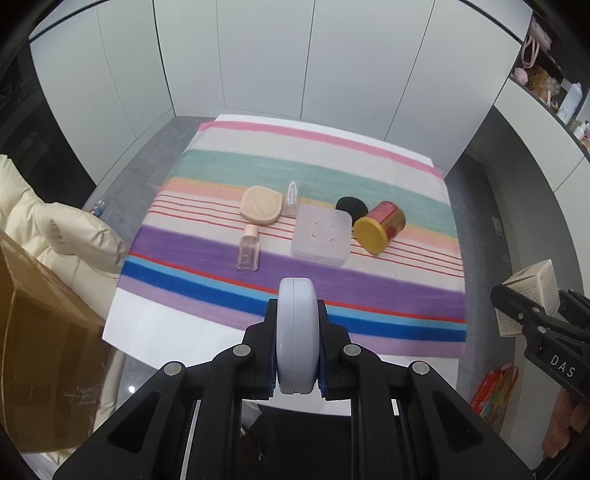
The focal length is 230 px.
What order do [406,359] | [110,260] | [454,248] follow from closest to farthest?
[406,359] → [110,260] → [454,248]

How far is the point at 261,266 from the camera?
0.305 m

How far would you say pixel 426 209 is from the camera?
0.379 metres

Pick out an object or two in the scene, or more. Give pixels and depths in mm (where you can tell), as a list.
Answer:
- beige puff (260,199): 334 mm
- translucent square box (320,236): 303 mm
- round pale compact (295,332): 78 mm
- clear bottle (249,249)
- toppled can (379,226): 281 mm
- desk (154,332): 249 mm

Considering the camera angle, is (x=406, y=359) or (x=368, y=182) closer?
(x=406, y=359)

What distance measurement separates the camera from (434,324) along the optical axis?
0.280m

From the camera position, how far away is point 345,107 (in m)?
0.955

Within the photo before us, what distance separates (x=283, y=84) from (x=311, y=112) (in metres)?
0.219

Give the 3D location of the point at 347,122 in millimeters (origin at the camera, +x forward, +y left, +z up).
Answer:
(1029, -284, 668)

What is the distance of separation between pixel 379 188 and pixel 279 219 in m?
0.200

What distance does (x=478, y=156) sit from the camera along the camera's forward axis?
4.213 ft

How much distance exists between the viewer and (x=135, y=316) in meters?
0.253

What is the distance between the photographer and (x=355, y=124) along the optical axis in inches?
40.33

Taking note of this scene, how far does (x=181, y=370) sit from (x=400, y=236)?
0.360m

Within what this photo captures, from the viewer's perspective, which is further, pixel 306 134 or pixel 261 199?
pixel 306 134

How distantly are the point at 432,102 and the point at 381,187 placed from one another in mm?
831

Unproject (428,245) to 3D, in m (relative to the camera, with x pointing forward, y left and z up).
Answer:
(0.342, -0.233, 0.007)

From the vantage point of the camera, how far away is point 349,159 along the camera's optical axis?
42.0 cm
